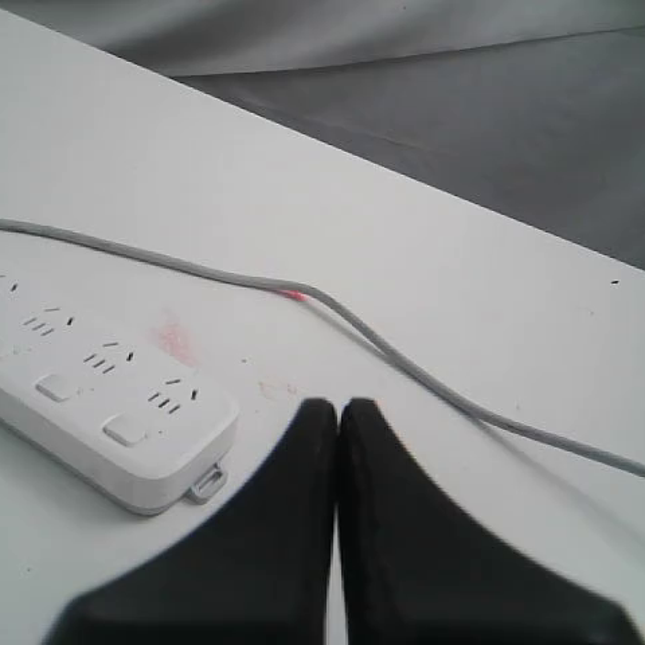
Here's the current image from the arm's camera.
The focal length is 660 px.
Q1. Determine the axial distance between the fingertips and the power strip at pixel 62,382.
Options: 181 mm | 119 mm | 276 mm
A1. 181 mm

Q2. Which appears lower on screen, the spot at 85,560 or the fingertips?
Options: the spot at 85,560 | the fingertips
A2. the spot at 85,560

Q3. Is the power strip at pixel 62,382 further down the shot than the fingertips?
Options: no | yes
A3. no

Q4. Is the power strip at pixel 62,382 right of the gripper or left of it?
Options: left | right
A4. left

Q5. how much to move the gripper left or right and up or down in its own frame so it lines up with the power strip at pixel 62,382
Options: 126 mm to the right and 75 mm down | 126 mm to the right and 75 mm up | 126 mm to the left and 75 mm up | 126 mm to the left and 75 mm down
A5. 126 mm to the left and 75 mm down

